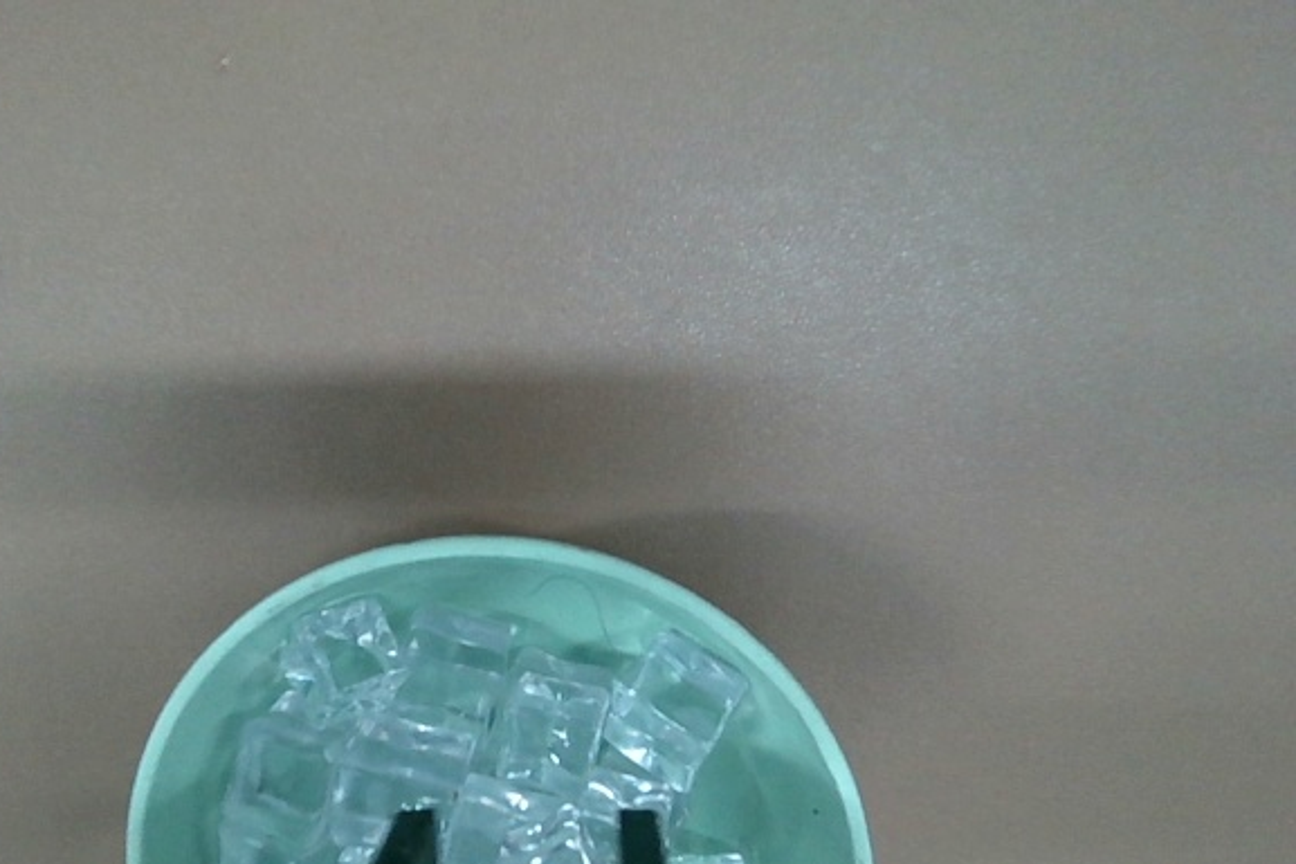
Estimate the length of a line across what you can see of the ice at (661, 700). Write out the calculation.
Actual size ≈ 2.2 cm
Endpoints: (628, 680), (718, 735)
Apparent size = √((718 − 628)² + (735 − 680)²) = 105 px
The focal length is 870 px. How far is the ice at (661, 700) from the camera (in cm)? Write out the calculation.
Distance = focal length × actual size ÷ apparent size = 870 × 2.2 ÷ 105 = 18.2 cm
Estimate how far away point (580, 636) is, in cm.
18.6
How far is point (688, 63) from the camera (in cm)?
17.4
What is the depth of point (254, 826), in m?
0.175
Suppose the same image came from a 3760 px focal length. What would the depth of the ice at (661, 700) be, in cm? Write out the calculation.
Distance = focal length × actual size ÷ apparent size = 3760 × 2.2 ÷ 105 = 78.8 cm
